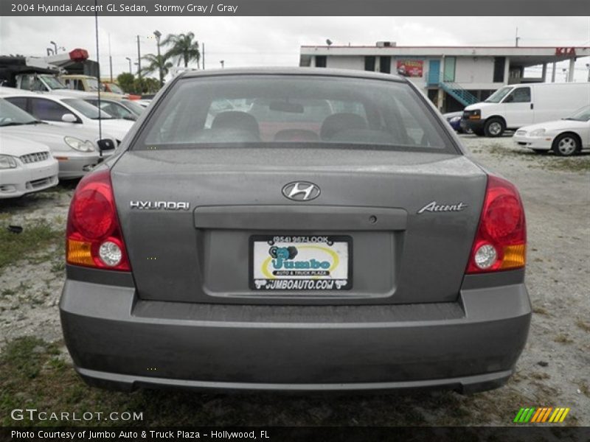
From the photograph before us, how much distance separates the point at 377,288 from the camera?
2.01 meters

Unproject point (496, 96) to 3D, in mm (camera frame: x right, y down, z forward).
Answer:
(7756, -4807, 21516)

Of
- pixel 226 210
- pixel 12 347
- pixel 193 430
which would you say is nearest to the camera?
pixel 226 210

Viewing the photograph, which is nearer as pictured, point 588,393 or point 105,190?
point 105,190

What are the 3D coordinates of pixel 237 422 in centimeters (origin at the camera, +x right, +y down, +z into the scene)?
(-26, 90, 249)

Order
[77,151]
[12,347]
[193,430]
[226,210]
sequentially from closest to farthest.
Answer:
[226,210]
[193,430]
[12,347]
[77,151]

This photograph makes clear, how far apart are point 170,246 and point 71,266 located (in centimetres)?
43

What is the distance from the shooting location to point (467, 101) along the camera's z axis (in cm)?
4259

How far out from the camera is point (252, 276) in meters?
1.99

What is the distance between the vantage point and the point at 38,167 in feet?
22.9

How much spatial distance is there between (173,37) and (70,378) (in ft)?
156

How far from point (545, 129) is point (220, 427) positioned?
1449 centimetres

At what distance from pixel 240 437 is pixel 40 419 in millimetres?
899

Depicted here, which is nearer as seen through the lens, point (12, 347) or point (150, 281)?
point (150, 281)

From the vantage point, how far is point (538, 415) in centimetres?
260

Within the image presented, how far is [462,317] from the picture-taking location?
199 centimetres

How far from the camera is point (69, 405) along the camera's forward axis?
2594 mm

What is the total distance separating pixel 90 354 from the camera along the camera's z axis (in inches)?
79.4

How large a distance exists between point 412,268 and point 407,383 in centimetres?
41

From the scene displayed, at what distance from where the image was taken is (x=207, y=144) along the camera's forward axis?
245cm

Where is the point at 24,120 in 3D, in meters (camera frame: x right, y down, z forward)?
(-4.27, -1.59, 8.84)

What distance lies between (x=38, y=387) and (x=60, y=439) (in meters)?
0.48

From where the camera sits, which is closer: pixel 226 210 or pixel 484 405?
pixel 226 210
